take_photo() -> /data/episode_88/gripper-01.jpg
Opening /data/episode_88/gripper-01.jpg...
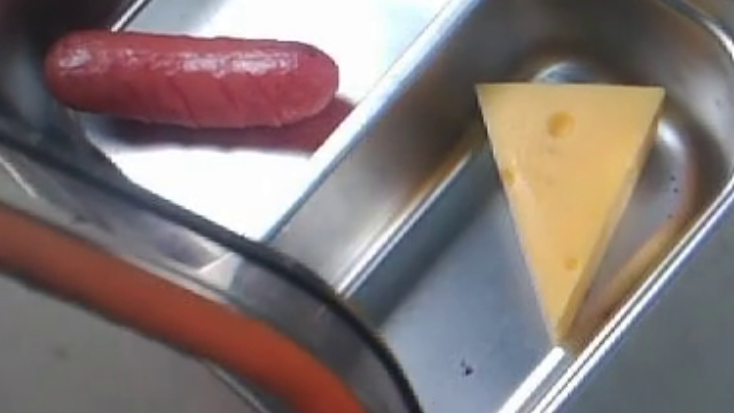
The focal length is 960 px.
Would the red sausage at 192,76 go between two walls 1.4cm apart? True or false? false
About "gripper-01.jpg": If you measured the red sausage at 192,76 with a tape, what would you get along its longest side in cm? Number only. 9.3
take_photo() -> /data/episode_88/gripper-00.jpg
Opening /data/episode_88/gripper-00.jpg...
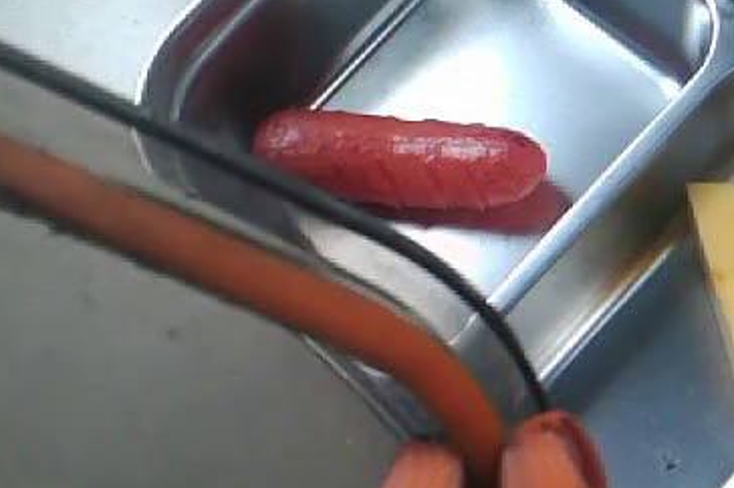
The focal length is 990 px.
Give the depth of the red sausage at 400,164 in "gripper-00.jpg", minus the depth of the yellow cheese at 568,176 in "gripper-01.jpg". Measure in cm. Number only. 5.3
